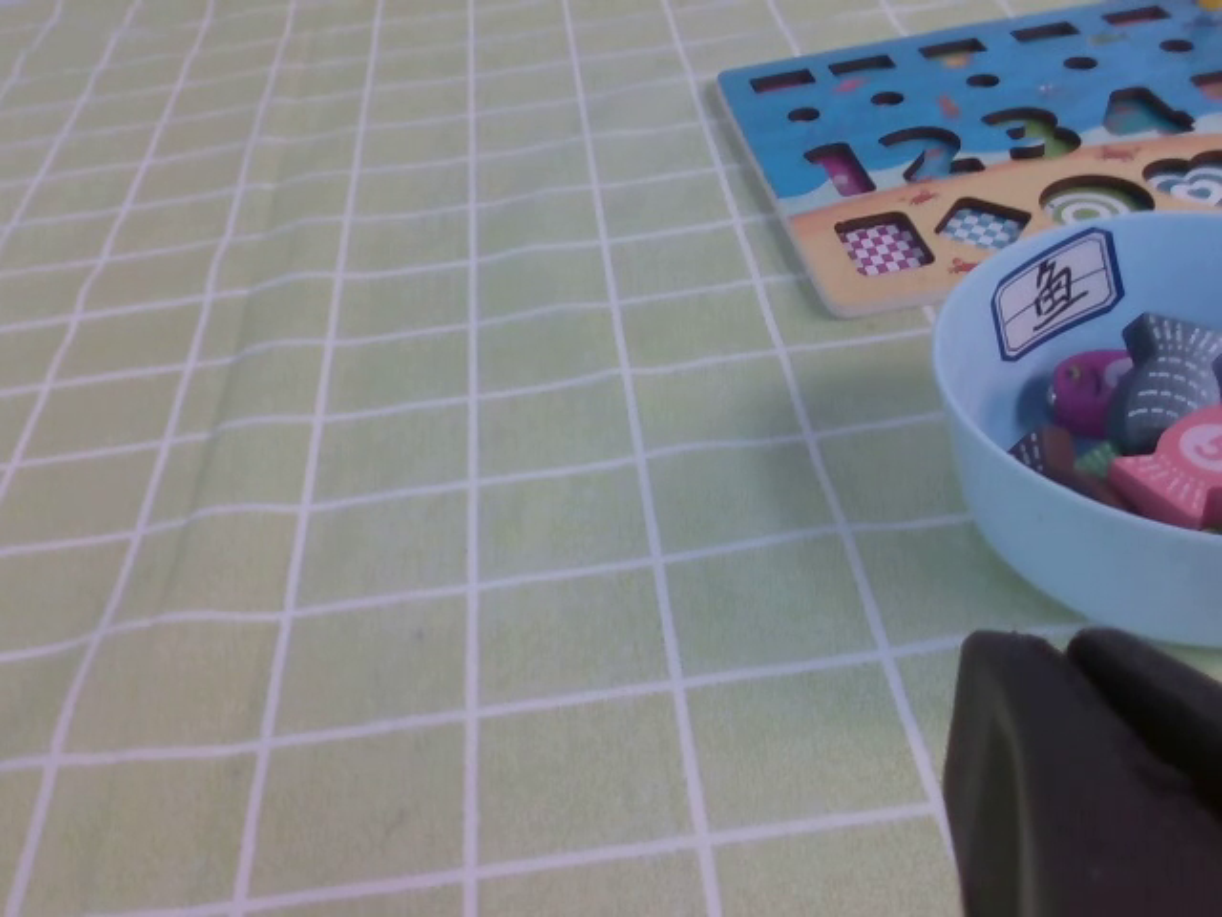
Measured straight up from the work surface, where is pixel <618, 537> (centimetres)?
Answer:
Relative to the work surface, the height of pixel <618, 537> is 0.0 centimeters.
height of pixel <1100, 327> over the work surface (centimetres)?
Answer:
Pixel <1100, 327> is 1.8 centimeters above the work surface.
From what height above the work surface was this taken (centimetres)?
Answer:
The camera is 21.6 centimeters above the work surface.
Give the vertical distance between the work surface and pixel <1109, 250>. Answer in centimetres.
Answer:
Pixel <1109, 250> is 3.9 centimeters above the work surface.
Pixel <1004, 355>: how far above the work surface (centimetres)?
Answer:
Pixel <1004, 355> is 2.1 centimeters above the work surface.
